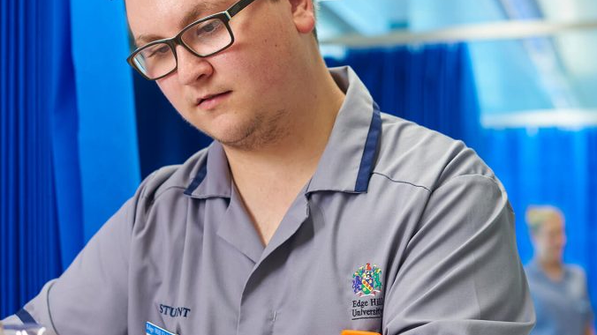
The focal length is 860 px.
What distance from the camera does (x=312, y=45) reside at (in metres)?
1.31

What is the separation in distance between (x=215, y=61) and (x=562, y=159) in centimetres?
671

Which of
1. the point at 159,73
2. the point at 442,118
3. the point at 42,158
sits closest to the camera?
the point at 159,73

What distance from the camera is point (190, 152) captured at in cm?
251

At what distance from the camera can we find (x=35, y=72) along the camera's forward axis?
5.26 feet

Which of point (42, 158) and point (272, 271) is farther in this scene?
point (42, 158)

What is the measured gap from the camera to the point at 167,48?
1.20 m

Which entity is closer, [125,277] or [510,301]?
[510,301]

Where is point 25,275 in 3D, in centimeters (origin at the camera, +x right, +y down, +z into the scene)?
(-50, 20, 159)

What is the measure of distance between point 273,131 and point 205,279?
0.24 m

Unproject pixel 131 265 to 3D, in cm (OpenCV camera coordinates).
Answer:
(-25, 15, 130)

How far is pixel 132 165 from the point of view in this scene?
176 centimetres

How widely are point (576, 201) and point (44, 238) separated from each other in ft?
21.0

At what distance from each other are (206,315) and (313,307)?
0.56 ft

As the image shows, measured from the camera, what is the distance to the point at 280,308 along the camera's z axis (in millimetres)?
1183

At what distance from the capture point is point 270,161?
1303 millimetres

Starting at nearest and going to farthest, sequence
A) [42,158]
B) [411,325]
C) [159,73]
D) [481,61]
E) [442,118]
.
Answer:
[411,325], [159,73], [42,158], [442,118], [481,61]

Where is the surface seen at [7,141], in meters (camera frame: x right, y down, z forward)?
(-0.53, -0.05, 1.59)

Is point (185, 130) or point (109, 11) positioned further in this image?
point (185, 130)

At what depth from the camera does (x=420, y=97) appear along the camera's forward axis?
380 cm

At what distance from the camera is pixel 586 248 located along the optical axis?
23.8 feet

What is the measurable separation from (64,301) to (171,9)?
49cm

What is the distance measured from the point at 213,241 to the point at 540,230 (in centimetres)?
336
